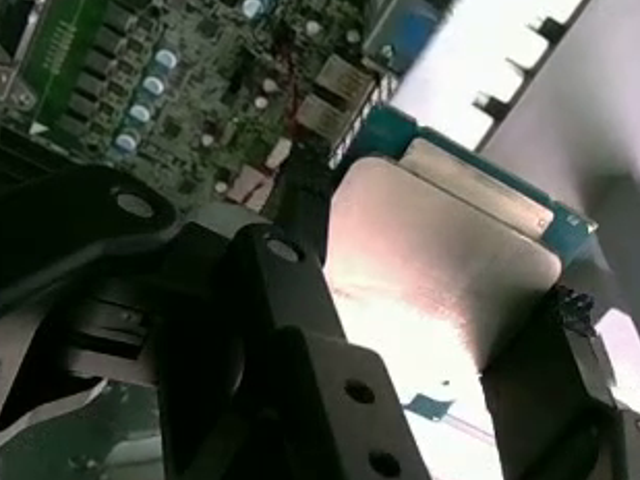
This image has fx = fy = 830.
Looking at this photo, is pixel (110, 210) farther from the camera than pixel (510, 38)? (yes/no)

no

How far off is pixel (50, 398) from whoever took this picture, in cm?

10.3

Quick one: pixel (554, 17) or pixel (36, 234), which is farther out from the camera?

pixel (554, 17)

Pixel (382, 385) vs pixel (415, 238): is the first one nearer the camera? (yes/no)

yes

